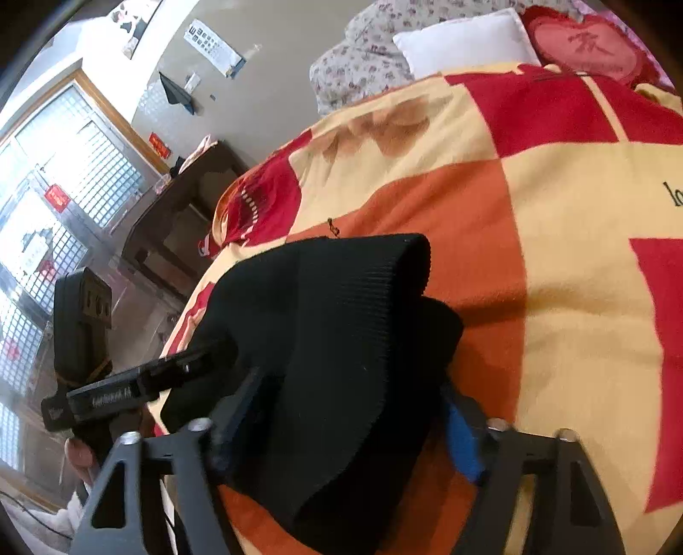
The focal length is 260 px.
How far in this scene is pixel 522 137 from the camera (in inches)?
5.65

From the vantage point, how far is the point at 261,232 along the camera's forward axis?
1.223ft

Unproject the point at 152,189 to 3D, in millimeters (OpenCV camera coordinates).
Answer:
(-1656, -982, 1685)

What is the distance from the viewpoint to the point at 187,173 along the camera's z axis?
1.278 metres

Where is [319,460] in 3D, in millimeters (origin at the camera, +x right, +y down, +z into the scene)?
(-8, 56, 83)

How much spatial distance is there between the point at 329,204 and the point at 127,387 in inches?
10.15

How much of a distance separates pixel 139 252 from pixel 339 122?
76.13 inches

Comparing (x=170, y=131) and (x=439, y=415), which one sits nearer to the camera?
(x=439, y=415)

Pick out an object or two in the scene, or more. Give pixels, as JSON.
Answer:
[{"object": "window", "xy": [51, 205]}]

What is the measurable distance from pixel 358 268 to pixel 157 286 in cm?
233.1

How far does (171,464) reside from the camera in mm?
56

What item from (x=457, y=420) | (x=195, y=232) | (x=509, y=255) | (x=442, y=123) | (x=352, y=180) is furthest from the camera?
(x=195, y=232)

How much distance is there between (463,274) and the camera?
0.468 feet

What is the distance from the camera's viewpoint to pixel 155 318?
1.835 m

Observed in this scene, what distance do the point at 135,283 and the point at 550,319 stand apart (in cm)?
242.7

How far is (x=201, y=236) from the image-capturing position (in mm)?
2130

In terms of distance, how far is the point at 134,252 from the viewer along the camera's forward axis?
139.6cm

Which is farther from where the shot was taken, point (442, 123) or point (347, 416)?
point (442, 123)
